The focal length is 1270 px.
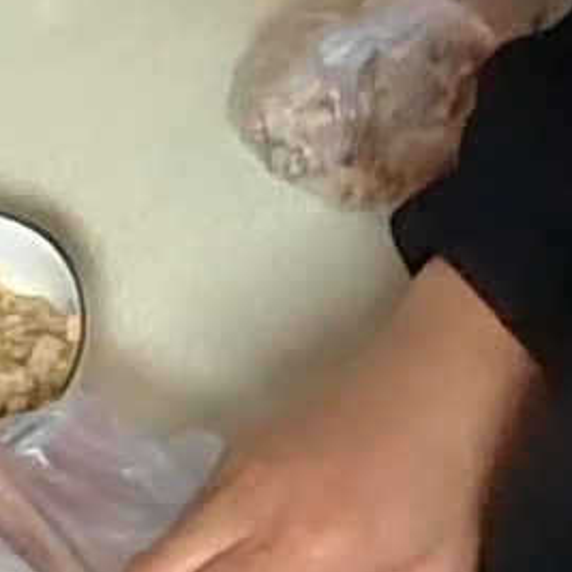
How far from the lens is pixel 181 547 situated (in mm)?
361

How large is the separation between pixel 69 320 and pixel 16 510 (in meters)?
0.095

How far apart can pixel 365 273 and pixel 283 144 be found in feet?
0.213

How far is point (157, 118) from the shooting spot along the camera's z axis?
1.877 feet

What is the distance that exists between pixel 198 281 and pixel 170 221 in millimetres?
31

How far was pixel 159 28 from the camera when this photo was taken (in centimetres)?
58.0

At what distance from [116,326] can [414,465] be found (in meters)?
0.210

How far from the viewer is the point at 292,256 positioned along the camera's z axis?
0.546 m

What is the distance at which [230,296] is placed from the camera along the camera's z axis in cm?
54.0

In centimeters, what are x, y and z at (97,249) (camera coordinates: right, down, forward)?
(-8.2, -1.6, 54.9)

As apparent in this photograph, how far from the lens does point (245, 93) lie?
0.531 m

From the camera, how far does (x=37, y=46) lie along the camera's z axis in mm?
575

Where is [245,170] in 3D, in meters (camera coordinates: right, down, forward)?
(-0.018, -0.051, 0.561)

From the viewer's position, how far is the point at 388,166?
0.530m

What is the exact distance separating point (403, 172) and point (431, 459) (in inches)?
7.94

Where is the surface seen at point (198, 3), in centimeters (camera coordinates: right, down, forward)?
(-4.1, -13.2, 58.3)

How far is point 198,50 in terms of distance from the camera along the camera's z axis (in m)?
0.578

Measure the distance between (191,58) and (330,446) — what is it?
10.71 inches
